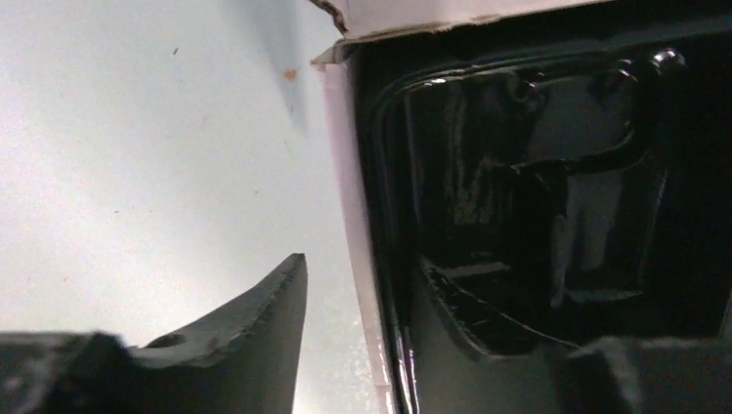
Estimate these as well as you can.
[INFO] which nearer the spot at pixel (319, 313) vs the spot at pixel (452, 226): the spot at pixel (452, 226)
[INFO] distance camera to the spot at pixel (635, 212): 6.4 inches
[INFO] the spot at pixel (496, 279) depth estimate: 7.0 inches
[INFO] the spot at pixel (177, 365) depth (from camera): 1.7 inches
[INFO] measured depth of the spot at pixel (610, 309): 6.6 inches
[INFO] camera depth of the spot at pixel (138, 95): 6.5 inches
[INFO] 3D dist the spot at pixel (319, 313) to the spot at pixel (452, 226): 3.2 inches
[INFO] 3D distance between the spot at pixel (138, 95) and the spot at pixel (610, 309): 8.1 inches
